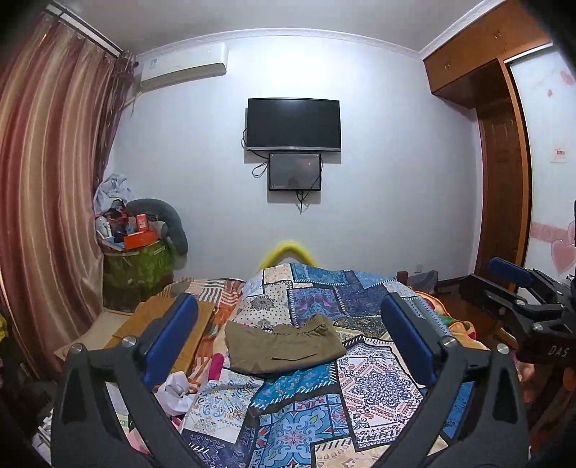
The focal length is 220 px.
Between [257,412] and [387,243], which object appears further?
[387,243]

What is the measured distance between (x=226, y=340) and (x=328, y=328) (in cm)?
29.2

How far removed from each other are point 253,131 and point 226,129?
0.807 ft

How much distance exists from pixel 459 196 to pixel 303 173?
1696mm

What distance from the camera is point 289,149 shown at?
1.59m

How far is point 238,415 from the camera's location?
32.8 centimetres

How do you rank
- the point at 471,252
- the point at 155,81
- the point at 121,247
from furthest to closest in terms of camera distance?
the point at 471,252
the point at 155,81
the point at 121,247

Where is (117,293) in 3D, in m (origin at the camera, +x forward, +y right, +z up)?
(1.304, -1.350, -0.484)

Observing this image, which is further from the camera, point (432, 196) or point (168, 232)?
point (432, 196)

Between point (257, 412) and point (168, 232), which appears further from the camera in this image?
point (168, 232)

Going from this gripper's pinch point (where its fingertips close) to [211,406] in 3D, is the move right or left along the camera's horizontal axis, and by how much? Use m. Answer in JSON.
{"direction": "left", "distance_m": 0.165}

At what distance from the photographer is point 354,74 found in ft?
5.06

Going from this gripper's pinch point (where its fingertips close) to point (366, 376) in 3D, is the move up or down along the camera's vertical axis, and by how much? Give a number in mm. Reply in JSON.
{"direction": "down", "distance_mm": 288}

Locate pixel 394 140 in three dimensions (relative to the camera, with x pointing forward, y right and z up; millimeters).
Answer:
(1669, 919, 801)

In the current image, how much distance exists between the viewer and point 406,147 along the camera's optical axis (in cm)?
168.4

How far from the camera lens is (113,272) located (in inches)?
48.71

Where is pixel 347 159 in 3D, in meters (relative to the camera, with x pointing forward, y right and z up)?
(1.682, 0.468, 0.587)

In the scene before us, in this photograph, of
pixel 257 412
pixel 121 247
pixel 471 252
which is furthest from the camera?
pixel 471 252

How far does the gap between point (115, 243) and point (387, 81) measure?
2.63 m

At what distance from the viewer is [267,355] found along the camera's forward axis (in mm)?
512

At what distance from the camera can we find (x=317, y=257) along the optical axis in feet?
5.94

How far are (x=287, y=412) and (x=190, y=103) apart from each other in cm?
207.6

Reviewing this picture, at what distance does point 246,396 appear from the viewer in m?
0.40

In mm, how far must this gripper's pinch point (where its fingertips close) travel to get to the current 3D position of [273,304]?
740

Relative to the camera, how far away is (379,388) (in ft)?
1.11

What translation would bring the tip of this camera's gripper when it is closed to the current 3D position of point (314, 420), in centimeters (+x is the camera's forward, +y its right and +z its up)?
(14.7, 4.3, -29.3)

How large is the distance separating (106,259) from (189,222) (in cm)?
77.4
